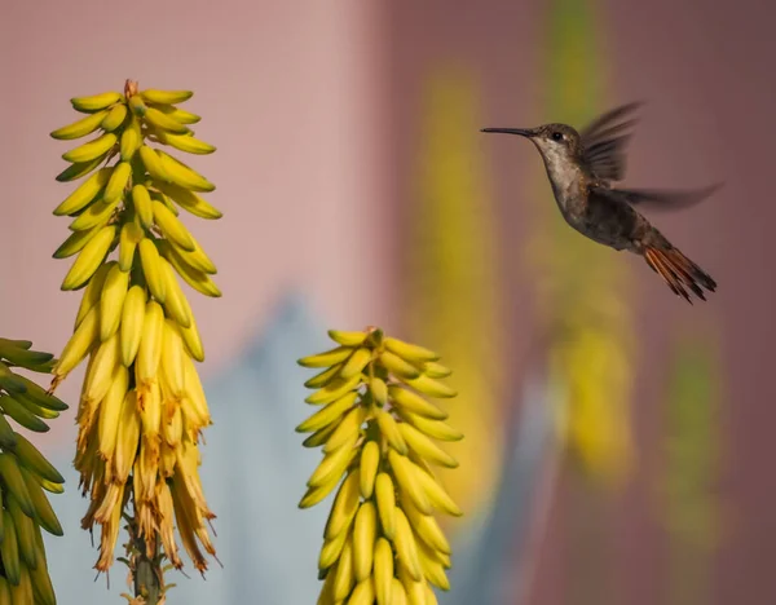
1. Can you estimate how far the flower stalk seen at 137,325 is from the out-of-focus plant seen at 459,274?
Roughly 32.7 centimeters
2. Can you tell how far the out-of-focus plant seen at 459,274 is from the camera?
Roughly 86.8 centimeters
